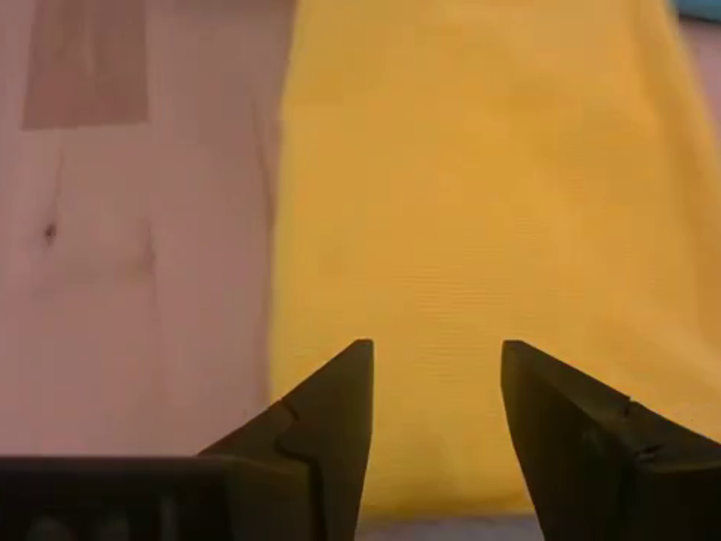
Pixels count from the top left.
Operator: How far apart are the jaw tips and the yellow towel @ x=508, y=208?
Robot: about 4.5 inches
